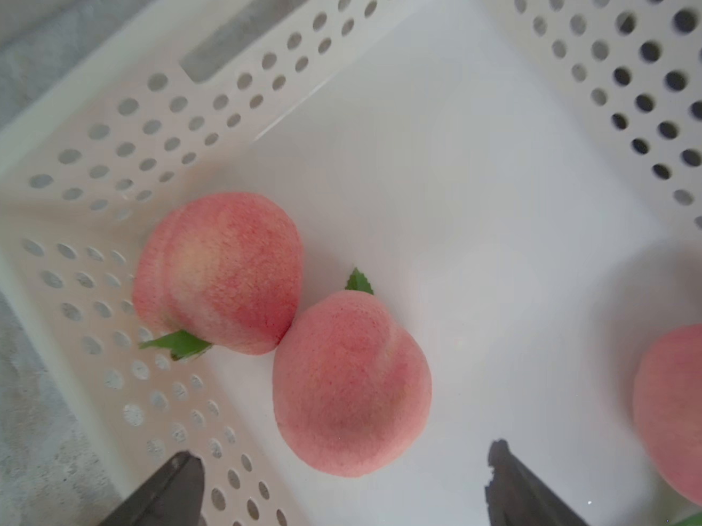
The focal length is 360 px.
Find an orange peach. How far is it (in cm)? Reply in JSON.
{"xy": [351, 363], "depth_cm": 12.6}
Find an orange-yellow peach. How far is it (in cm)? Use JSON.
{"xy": [219, 272], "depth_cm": 12.8}
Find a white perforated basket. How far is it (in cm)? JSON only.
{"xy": [547, 123], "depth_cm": 18.3}
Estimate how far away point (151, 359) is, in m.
0.154
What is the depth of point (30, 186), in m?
0.131
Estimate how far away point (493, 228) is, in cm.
18.2
